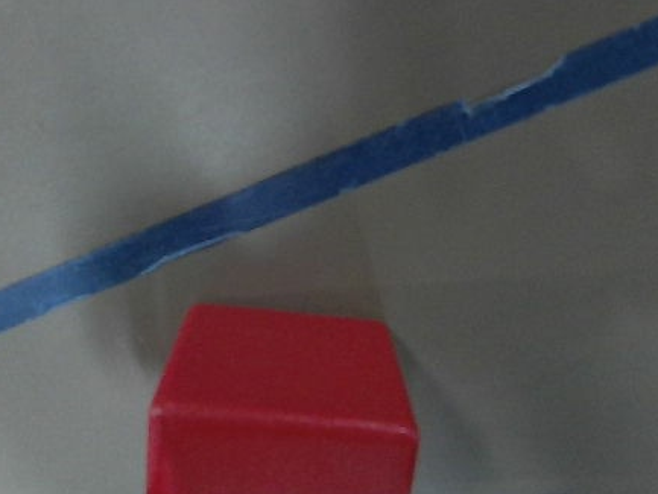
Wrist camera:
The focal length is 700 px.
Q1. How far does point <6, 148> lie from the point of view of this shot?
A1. About 15.5 cm

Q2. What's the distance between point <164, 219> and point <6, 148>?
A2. About 3.9 cm

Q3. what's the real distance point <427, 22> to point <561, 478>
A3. About 12.1 cm

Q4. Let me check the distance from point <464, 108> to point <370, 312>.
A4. About 5.2 cm

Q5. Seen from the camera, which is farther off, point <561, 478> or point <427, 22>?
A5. Point <561, 478>

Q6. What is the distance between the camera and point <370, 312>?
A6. About 17.1 cm

